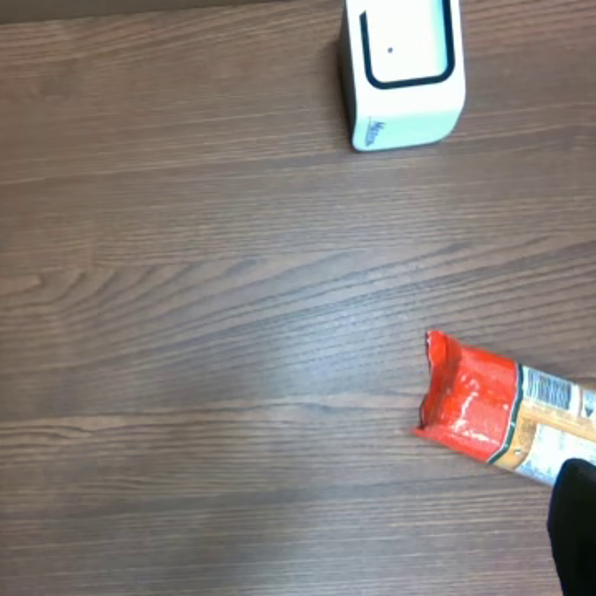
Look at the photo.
<question>wrist cam: the small white box scanner at (x=401, y=33) above or below the jaws' center line, how far
(in inches) Reply in plain English.</question>
<answer>A correction of 3.0 in up.</answer>
<question>how much further does the gripper need to advance to be level with the small white box scanner at (x=401, y=33)
(in inches) Reply in plain English.</question>
<answer>About 15.9 in.</answer>
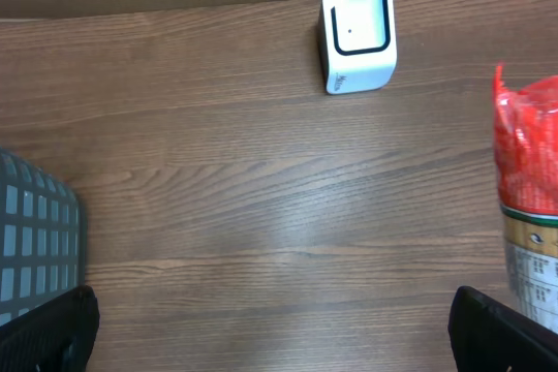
<question>wrist cam: the small white box scanner at (x=357, y=21) above or below the jaws' center line, how far
(in inches) Reply in plain English.</question>
<answer>A correction of 3.0 in up.</answer>
<question>how much further does the gripper need to advance to be level with the small white box scanner at (x=357, y=21)
(in inches) Reply in plain English.</question>
<answer>About 15.9 in.</answer>
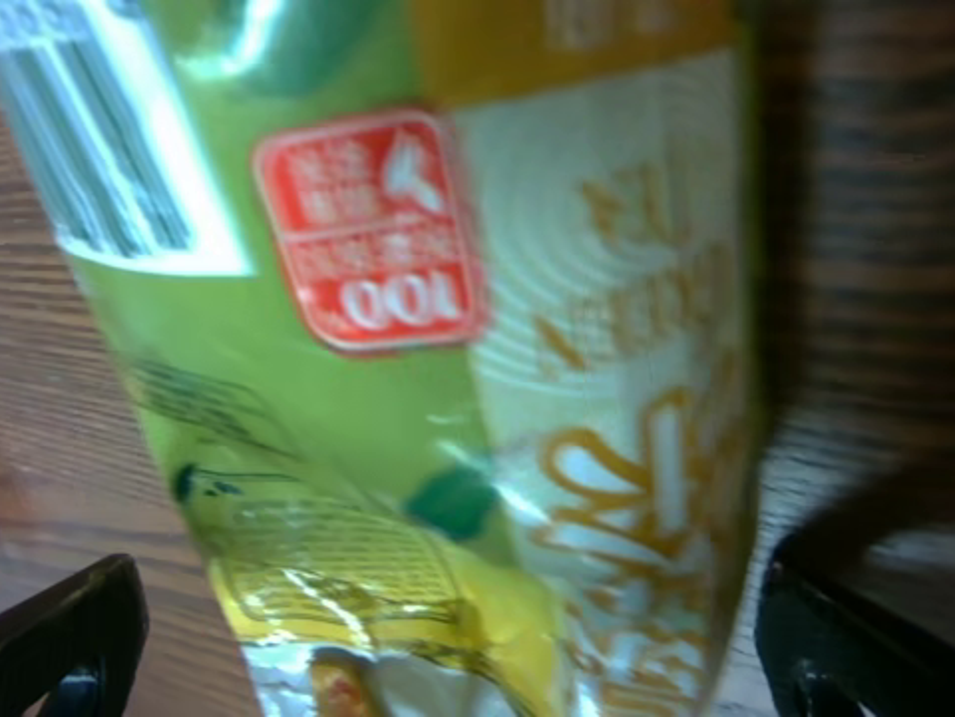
<question>wrist cam: the green packet at (x=390, y=198) above or below the jaws' center line, how far
(in inches) Reply in plain English.</question>
<answer>A correction of 2.4 in up.</answer>
